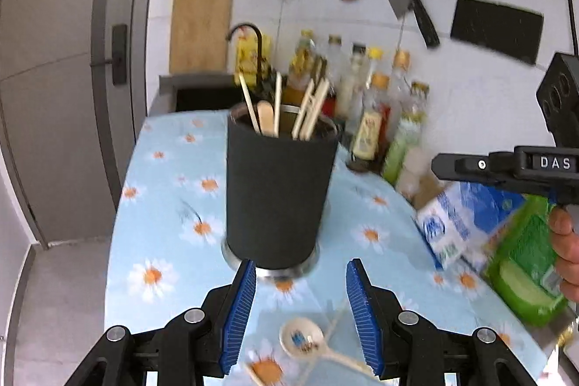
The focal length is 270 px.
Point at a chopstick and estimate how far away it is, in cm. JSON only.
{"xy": [253, 117], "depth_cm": 26.3}
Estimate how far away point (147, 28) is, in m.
0.830
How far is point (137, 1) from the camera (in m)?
0.734
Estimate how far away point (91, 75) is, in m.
0.827
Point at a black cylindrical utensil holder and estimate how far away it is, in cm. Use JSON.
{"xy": [277, 180], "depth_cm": 22.3}
